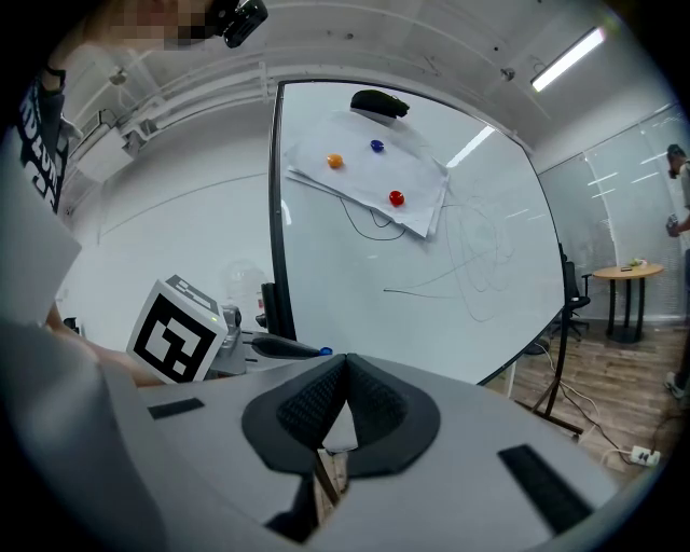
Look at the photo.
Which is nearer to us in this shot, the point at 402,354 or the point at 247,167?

The point at 402,354.

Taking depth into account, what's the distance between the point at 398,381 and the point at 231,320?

163 mm.

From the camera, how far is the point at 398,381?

69 mm.

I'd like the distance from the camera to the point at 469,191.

327 mm.

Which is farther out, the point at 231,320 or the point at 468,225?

The point at 468,225.

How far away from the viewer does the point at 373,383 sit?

73 mm.

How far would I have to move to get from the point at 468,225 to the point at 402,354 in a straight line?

314 mm.

